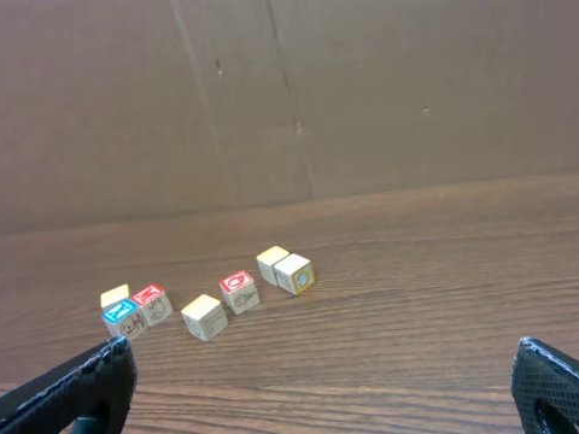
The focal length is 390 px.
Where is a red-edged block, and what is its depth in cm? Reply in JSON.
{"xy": [151, 299], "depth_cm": 42.6}
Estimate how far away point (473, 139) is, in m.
0.578
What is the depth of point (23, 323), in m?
0.494
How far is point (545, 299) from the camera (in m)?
0.354
